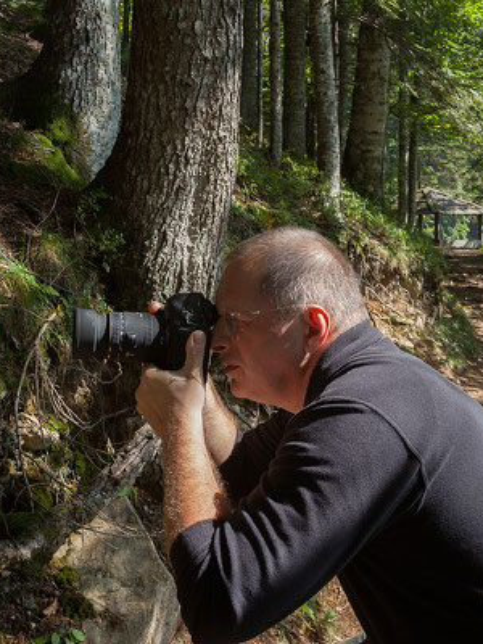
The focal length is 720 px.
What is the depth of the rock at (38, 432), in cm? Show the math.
Endpoints: (18, 432), (58, 433)
True size ≈ 21.1 cm
Size in pixels = √((58 - 18)² + (433 - 432)²) = 40 px
Depth = focal length × true size / size in pixels = 720 × 21.1 / 40 = 379.8 cm
